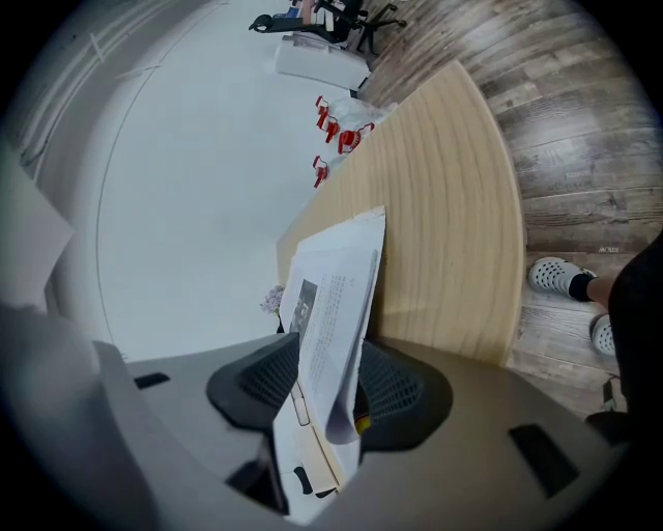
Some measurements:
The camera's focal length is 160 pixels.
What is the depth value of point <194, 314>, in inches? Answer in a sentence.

Point <194, 314> lies at roughly 28.8 in from the camera.

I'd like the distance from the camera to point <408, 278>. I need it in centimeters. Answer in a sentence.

The depth of point <408, 278> is 7.7 cm.

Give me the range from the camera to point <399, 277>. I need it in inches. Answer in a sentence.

Relative to the camera, point <399, 277> sits at a depth of 3.3 in.

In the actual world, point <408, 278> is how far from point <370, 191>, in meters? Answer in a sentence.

The distance from point <408, 278> to point <370, 191> is 0.063 m.

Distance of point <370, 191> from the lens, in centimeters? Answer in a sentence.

The distance from the camera to point <370, 191> is 10.1 cm.

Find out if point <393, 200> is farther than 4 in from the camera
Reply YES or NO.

NO

